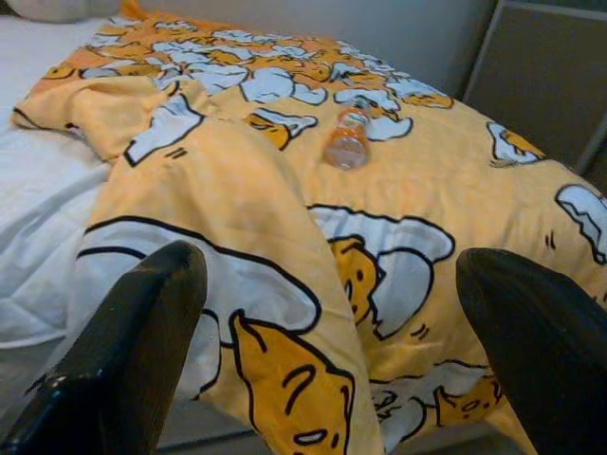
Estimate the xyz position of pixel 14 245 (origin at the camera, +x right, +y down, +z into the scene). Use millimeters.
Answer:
(-259, 21, 342)

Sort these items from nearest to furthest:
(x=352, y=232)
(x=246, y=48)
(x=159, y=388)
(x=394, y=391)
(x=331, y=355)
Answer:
1. (x=159, y=388)
2. (x=331, y=355)
3. (x=352, y=232)
4. (x=394, y=391)
5. (x=246, y=48)

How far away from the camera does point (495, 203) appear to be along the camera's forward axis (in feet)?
1.651

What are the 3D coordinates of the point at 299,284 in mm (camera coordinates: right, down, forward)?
(-3, 58, 354)

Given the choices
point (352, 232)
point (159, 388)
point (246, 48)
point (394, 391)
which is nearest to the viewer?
point (159, 388)

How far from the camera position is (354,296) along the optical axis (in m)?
0.421

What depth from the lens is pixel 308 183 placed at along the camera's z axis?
467 mm

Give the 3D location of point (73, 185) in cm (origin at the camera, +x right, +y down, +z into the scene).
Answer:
(-23.7, -3.9, 39.4)

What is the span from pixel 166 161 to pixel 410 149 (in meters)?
0.362

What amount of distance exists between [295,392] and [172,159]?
25.7 centimetres

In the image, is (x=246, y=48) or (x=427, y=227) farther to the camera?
(x=246, y=48)

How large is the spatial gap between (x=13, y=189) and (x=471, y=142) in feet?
2.098

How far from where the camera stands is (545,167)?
60.6 centimetres

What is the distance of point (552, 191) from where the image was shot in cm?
54.7

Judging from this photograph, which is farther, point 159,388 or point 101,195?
point 101,195

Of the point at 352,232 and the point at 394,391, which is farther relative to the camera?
the point at 394,391

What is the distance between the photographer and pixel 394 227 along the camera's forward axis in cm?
44.5

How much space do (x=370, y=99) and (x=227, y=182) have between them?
471 millimetres

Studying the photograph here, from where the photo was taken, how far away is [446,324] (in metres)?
0.468

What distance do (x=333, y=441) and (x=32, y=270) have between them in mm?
311

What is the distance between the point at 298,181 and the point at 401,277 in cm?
16.6

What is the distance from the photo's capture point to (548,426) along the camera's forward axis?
0.229 ft

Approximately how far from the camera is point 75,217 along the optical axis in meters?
0.366
